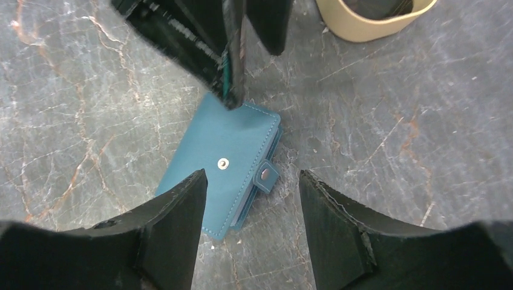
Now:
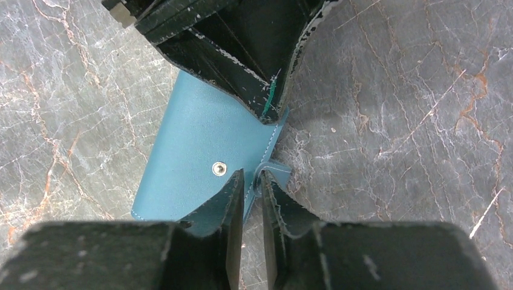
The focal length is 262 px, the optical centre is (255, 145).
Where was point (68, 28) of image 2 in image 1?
[122, 57]
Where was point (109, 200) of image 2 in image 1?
[127, 194]
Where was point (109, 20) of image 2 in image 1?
[155, 55]
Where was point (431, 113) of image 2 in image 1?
[382, 144]
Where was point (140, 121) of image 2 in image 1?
[167, 130]
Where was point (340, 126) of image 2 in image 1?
[320, 148]
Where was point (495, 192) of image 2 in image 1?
[428, 206]
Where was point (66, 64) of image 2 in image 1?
[114, 82]
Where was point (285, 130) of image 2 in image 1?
[279, 148]
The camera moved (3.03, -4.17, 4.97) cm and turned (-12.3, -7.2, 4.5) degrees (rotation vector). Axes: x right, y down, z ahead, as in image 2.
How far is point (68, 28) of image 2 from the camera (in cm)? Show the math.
Match in image 1: (122, 57)
Lens distortion: small
Without the rotation = (122, 57) rotated by (12.3, 7.2, -4.5) degrees = (142, 6)
Parallax in x = 142 − 68 = 74 px
Pixels from centre = 142 − 255 = -113 px
Depth = (focal length × move right − pixels from centre × move ahead) / parallax = (262 × 3.03 − (-113) × 4.97) / 74 = (793.86 − (-561.61)) / 74 = 1355.47 / 74 = 18.3 cm
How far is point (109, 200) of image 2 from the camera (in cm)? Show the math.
Match in image 1: (127, 194)
Lens distortion: small
Without the rotation = (127, 194) rotated by (12.3, 7.2, -4.5) degrees = (169, 144)
Parallax in x = 169 − 109 = 60 px
Pixels from centre = 169 − 255 = -86 px
Depth = (focal length × move right − pixels from centre × move ahead) / parallax = (262 × 3.03 − (-86) × 4.97) / 60 = (793.86 − (-427.42)) / 60 = 1221.28 / 60 = 20.4 cm
